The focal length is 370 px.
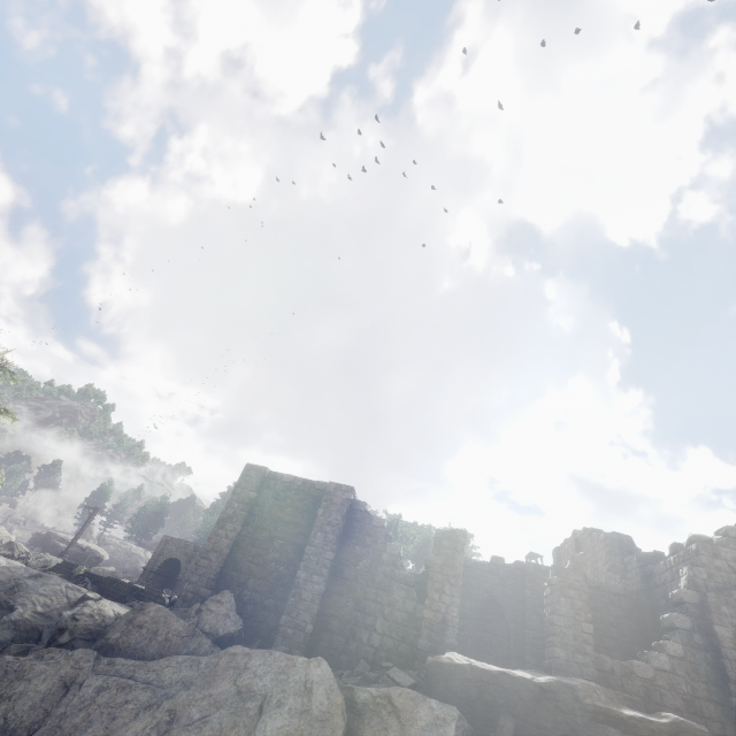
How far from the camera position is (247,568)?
16.2m

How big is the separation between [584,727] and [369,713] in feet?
19.9

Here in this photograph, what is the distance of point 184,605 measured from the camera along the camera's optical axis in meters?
15.3

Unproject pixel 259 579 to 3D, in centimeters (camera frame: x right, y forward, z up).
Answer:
(-468, 1586, -909)

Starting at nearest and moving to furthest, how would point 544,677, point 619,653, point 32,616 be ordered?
point 544,677 < point 32,616 < point 619,653

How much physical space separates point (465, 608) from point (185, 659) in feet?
43.4

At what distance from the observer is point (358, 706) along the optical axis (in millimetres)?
9617

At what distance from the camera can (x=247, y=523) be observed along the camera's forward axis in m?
17.5

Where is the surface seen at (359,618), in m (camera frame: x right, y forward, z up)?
(-0.34, 14.59, -9.91)

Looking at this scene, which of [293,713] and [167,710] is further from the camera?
[167,710]

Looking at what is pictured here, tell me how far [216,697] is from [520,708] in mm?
8263

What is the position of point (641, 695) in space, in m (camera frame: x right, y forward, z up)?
(9.14, 12.32, -10.95)

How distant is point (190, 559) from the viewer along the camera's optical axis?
33312 millimetres

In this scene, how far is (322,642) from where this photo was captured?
14.2 meters

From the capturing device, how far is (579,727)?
399 inches

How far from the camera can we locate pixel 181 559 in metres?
33.5

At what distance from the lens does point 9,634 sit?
46.5ft

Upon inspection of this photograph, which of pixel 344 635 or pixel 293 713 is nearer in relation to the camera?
pixel 293 713

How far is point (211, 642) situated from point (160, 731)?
306 centimetres

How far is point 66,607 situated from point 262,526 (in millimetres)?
8889

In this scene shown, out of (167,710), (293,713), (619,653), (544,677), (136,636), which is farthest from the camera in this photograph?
(619,653)

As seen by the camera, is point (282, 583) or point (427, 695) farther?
point (282, 583)

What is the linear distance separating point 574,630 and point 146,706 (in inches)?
547
